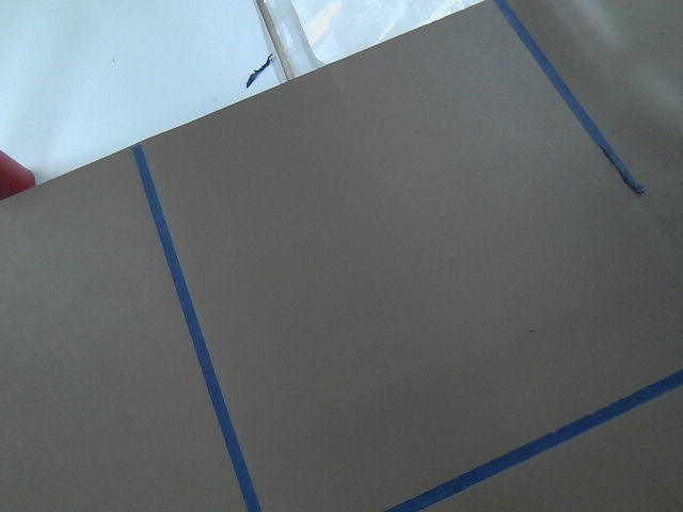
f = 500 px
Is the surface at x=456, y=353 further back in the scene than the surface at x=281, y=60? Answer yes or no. No
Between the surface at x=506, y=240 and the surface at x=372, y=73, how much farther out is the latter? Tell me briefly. 6.8 cm behind.
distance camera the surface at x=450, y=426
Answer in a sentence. It's 39.2 cm away.
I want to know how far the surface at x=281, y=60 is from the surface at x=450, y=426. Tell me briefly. Just about 48.7 cm.
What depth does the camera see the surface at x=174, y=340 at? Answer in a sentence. I'd say 43.4 cm.
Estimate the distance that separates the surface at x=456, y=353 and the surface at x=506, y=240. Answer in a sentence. I'd say 11.0 cm.
